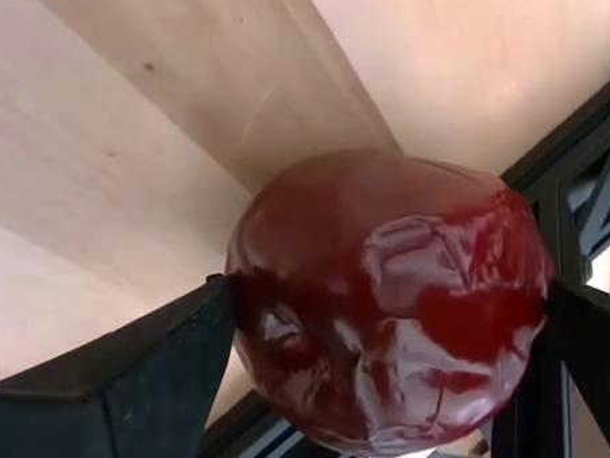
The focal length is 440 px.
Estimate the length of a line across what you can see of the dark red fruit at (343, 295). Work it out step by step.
Physical size ≈ 7.4 cm
Endpoints: (226, 270), (533, 338)
Size in pixels = √((533 - 226)² + (338 - 270)²) = 314 px
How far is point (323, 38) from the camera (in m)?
0.11
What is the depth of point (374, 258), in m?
0.09
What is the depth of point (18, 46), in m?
0.09
